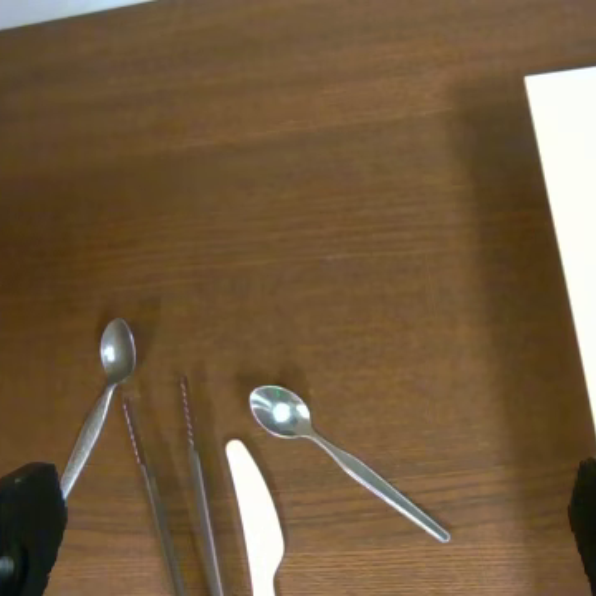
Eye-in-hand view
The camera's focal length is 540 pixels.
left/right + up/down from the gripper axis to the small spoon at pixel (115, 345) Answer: Left: 13.7 cm and down: 11.0 cm
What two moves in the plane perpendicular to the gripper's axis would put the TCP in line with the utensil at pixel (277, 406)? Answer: Left: 2.8 cm and down: 13.2 cm
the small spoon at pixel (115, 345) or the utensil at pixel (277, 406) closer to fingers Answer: The utensil
